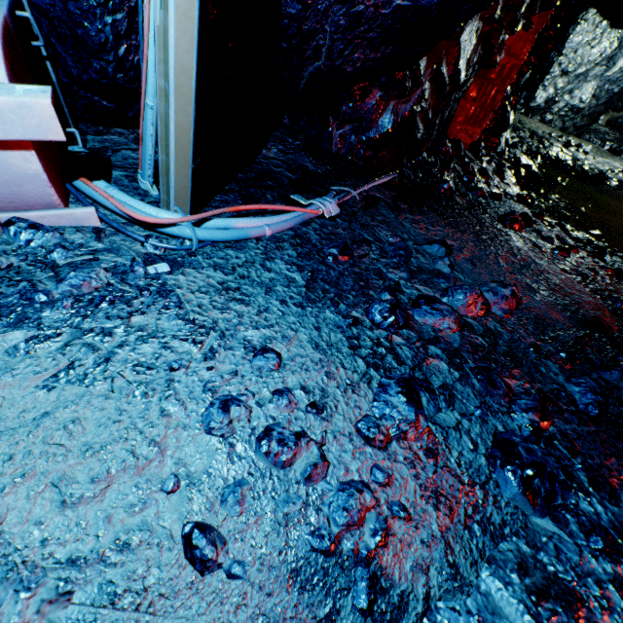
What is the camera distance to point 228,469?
1080 millimetres

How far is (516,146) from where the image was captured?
833 cm

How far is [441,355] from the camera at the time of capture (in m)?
1.76

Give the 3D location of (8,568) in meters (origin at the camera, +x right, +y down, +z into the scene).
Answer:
(-0.79, 0.67, 0.81)

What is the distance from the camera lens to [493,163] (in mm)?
5262

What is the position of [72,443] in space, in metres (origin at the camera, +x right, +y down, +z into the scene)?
(-0.78, 0.43, 1.02)

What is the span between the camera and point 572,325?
2.39 meters

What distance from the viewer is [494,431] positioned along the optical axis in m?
1.49

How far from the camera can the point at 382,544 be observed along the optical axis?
3.33 feet

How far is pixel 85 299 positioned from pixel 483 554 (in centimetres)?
191

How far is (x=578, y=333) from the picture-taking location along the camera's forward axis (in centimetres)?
234

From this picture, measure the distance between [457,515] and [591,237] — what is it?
17.1ft

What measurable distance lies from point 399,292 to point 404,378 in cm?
72

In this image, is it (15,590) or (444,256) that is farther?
(444,256)

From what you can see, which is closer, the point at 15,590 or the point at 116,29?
the point at 15,590

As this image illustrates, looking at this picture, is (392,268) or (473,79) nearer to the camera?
(392,268)

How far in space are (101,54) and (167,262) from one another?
4.67ft

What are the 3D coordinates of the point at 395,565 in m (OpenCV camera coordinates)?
(0.28, 0.84, 1.03)

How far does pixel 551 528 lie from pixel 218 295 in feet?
5.76

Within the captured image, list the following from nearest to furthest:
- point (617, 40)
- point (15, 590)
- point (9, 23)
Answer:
point (15, 590) < point (9, 23) < point (617, 40)

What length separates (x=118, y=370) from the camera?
1.21m

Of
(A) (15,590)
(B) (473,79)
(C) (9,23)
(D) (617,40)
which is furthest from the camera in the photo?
(D) (617,40)

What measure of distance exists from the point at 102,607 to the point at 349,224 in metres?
2.46
